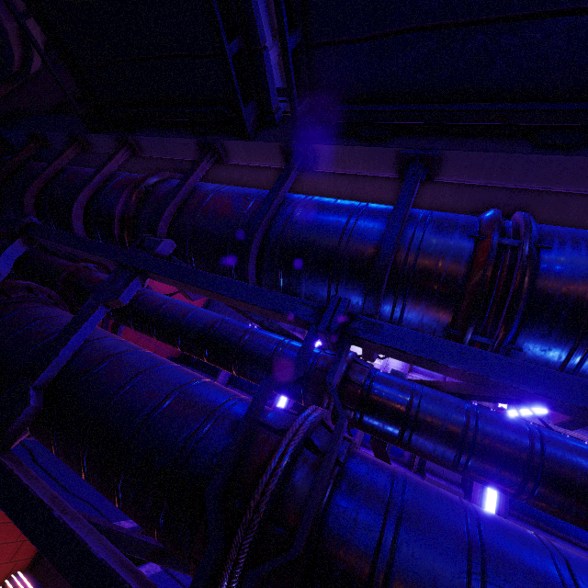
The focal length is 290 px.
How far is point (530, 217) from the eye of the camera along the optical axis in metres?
2.78

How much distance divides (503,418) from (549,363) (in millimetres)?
642

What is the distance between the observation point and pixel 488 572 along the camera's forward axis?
1.71 m

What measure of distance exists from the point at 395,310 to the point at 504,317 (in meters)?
0.91

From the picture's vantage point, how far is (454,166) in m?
3.21

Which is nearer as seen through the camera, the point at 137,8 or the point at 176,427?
the point at 176,427

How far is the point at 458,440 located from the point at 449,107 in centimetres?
324

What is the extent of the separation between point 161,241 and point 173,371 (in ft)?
5.02

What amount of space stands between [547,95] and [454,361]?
274 centimetres

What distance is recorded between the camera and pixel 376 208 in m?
3.40

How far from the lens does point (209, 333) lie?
3846 mm

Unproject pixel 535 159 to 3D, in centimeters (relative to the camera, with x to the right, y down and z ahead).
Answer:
(232, -130, 283)

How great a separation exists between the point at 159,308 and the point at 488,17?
4824 mm

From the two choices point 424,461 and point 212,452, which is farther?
point 424,461

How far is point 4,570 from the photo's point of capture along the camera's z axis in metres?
7.77

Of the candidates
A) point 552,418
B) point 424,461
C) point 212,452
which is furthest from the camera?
point 424,461

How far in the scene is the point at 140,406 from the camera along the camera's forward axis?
2695 mm

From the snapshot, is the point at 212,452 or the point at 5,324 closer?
the point at 212,452

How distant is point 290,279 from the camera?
11.4ft

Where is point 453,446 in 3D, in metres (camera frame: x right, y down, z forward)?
(1.44, 1.38, 2.65)

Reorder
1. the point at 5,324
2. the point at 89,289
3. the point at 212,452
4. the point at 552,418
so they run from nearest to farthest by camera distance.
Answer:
the point at 212,452, the point at 552,418, the point at 5,324, the point at 89,289

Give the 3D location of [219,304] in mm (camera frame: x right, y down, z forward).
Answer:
(-3096, 437, 12156)

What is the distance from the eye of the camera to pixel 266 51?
3.67 metres
